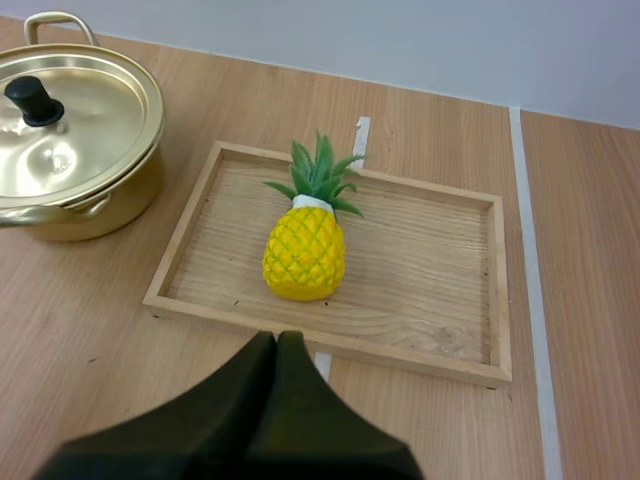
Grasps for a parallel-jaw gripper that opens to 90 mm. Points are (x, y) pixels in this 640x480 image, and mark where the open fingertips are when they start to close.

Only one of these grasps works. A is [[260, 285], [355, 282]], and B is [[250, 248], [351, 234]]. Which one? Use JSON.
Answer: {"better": "B", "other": "off_balance"}

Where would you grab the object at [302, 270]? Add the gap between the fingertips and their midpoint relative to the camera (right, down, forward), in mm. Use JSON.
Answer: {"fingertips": [[254, 232], [354, 230]], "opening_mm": 75, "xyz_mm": [-13, -9, 293]}

